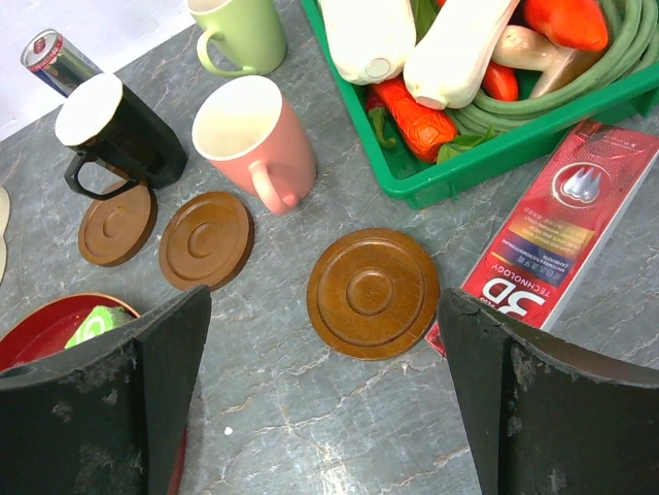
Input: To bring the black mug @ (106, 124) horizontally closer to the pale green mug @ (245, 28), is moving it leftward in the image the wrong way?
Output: yes
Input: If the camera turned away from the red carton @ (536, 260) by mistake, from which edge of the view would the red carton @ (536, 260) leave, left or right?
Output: right
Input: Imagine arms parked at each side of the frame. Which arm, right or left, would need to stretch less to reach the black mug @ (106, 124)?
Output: left
